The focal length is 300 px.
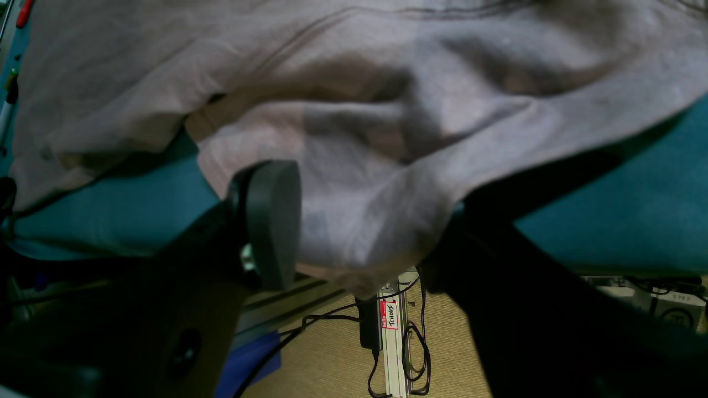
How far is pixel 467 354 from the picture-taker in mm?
803

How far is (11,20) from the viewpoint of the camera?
0.279m

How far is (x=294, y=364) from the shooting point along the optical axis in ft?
3.430

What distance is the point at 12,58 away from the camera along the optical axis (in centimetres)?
28.0

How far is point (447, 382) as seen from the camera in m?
0.815

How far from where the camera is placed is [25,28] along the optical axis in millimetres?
270

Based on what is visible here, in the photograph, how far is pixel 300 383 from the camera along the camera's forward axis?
103.9 cm

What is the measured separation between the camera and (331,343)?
0.983 m
